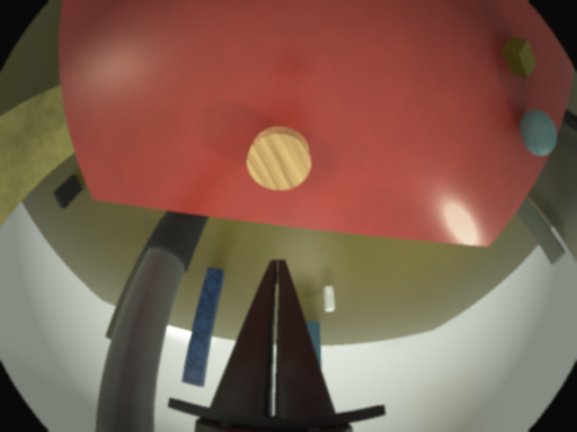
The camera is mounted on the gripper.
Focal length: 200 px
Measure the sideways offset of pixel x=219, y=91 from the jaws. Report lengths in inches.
2.2 in to the left

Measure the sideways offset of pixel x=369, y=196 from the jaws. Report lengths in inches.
4.2 in to the right

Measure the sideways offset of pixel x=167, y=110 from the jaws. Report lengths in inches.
4.6 in to the left

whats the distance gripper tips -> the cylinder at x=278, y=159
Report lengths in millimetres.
Approx. 91 mm

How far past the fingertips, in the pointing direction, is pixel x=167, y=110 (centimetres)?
Approx. 9.9 cm

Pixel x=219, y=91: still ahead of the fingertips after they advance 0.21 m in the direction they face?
No

